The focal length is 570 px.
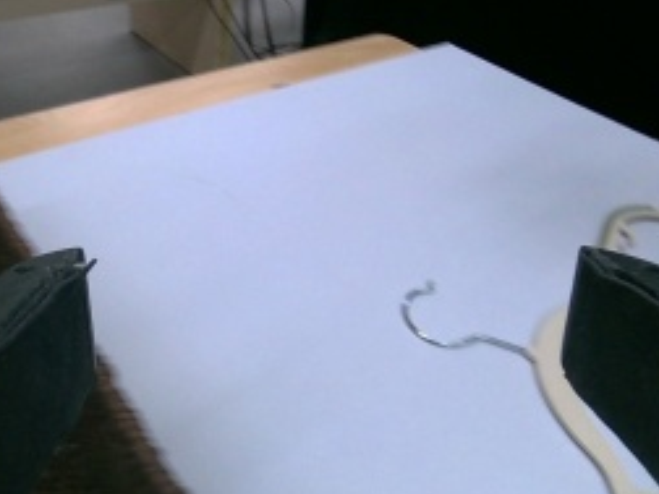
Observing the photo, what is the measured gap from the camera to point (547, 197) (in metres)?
0.497

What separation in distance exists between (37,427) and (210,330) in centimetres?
25.2

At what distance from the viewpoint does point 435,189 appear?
0.478 metres

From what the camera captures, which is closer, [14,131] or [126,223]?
[126,223]

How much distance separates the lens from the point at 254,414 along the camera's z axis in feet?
0.941

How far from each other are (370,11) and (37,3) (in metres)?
0.824

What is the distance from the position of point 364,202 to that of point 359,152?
0.240ft

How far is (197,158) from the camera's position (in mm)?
453

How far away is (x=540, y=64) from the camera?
1118 millimetres

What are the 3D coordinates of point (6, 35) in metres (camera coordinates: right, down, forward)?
(-1.143, -0.752, 1.887)

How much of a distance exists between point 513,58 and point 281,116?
0.792 meters

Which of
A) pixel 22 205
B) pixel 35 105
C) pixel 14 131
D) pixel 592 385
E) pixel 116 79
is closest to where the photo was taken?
pixel 592 385

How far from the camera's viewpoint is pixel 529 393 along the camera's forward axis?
13.09 inches

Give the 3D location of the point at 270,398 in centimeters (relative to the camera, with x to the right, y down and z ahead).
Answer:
(-3.1, 7.9, 29.6)

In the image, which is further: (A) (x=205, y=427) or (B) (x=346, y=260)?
(B) (x=346, y=260)

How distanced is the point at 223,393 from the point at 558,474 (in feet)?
0.566

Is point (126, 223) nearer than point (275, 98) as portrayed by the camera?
Yes

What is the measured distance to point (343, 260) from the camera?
39.1 centimetres

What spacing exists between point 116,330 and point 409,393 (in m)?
0.166

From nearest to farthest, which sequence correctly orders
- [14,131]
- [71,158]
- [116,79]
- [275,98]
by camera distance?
[71,158] → [14,131] → [275,98] → [116,79]

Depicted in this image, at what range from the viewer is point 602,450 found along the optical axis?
30.8cm

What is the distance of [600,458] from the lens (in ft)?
0.997

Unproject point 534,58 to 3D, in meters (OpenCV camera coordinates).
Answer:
(0.388, -0.360, 1.124)
